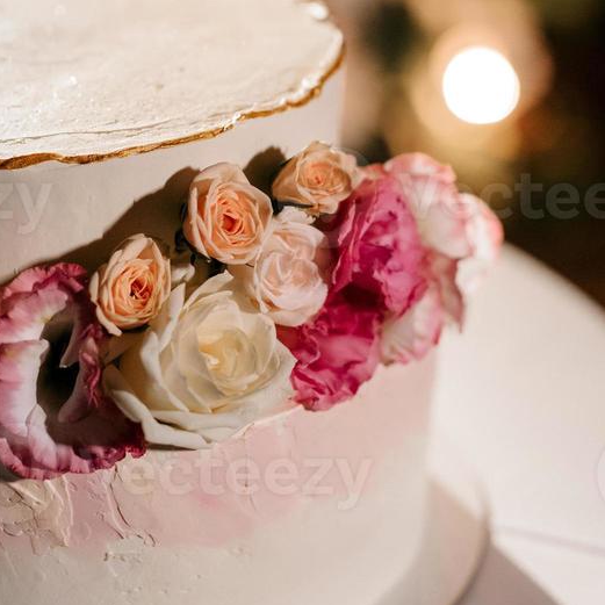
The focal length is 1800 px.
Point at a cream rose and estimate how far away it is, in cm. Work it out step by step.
Position in the image: (201, 367)
Edge pixels: (122, 411), (273, 325)
Apparent size = sqrt((273 - 122)^2 + (411 - 325)^2) = 174 px
True size: about 4.7 cm
Distance = focal length * true size / apparent size = 1800 * 4.7 / 174 = 48.6 cm
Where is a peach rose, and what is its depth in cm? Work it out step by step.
Position in the image: (289, 269)
Edge pixels: (279, 324), (300, 210)
Apparent size = sqrt((300 - 279)^2 + (324 - 210)^2) = 116 px
True size: about 3.3 cm
Distance = focal length * true size / apparent size = 1800 * 3.3 / 116 = 51.2 cm
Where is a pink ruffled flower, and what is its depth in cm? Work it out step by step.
Position in the image: (360, 293)
Edge pixels: (316, 409), (397, 184)
Apparent size = sqrt((397 - 316)^2 + (409 - 184)^2) = 239 px
True size: about 6.9 cm
Distance = focal length * true size / apparent size = 1800 * 6.9 / 239 = 52.0 cm
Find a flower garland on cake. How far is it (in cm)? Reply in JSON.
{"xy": [220, 315], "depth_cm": 48.7}
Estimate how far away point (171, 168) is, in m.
0.514
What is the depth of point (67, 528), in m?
0.508
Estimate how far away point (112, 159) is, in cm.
50.3
